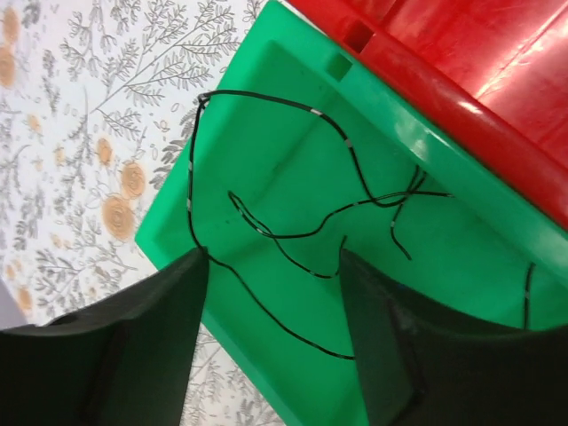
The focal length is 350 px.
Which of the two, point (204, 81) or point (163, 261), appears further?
point (204, 81)

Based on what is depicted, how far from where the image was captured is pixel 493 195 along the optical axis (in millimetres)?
90

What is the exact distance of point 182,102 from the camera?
0.775 feet

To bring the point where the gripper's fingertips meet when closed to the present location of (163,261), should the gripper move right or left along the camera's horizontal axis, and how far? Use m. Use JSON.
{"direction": "left", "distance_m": 0.050}

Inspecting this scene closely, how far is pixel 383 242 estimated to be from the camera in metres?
0.185

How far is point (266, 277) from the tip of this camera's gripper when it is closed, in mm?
39

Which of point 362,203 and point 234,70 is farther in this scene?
point 362,203

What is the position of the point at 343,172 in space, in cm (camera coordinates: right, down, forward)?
(3.6, -2.3, 18.8)

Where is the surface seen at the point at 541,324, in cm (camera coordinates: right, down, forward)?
(12.1, 5.0, 15.8)

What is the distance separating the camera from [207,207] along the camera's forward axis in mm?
168

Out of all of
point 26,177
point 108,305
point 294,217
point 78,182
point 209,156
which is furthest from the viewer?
point 26,177

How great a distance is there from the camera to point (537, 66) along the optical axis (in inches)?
5.46

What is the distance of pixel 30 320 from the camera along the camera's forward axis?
0.414m

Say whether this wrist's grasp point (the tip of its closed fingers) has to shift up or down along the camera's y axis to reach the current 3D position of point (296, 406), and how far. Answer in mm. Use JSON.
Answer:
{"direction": "down", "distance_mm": 59}

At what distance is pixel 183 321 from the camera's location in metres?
0.111

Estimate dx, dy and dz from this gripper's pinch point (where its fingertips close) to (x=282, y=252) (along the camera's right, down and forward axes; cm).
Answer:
(0.5, 0.4, 5.8)

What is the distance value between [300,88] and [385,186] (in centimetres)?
6.9

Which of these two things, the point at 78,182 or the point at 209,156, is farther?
the point at 78,182

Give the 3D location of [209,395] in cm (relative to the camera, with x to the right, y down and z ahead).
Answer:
(-5.5, 14.5, 28.1)

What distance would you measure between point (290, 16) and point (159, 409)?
0.119 m

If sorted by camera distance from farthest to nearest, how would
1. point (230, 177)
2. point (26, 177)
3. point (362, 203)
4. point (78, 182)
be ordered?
point (26, 177) → point (78, 182) → point (362, 203) → point (230, 177)

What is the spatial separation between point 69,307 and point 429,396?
392mm

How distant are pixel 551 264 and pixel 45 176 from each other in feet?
1.281

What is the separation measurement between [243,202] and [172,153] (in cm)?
8.3

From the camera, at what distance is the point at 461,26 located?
5.82 inches

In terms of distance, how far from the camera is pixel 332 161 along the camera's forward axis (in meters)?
0.189
